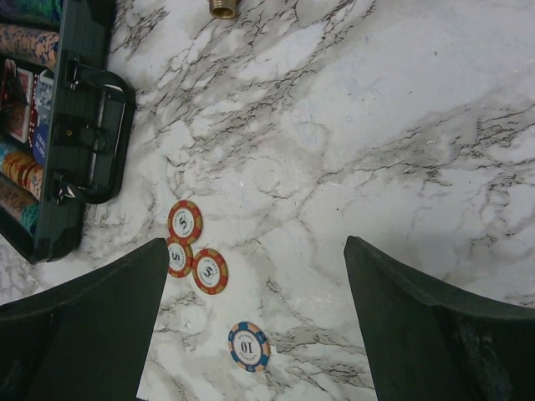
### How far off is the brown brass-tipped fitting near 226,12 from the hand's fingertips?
about 199 millimeters

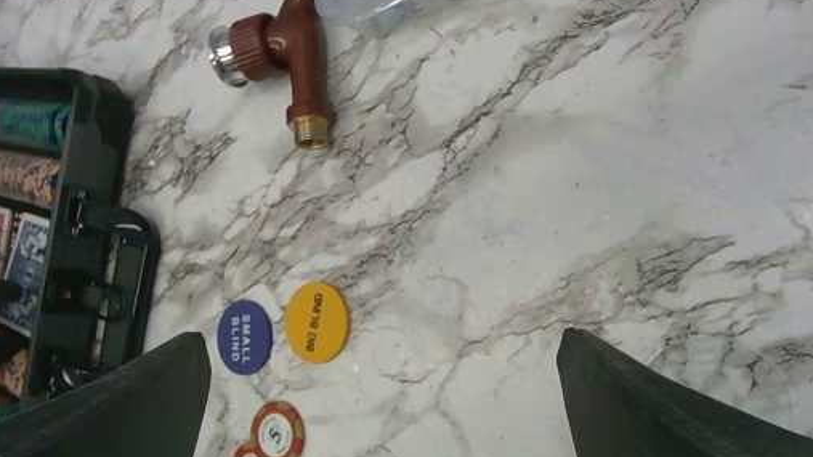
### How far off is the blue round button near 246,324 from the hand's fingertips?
about 269 millimeters

